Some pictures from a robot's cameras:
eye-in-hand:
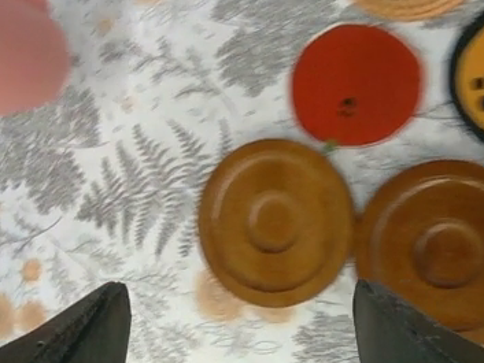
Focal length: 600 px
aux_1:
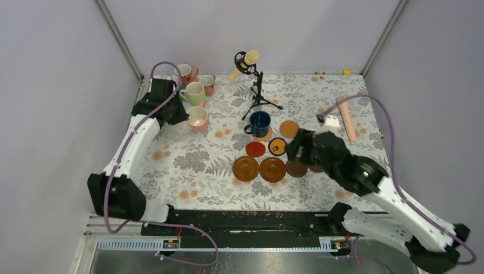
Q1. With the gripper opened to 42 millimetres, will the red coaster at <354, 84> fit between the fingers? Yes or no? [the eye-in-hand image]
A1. no

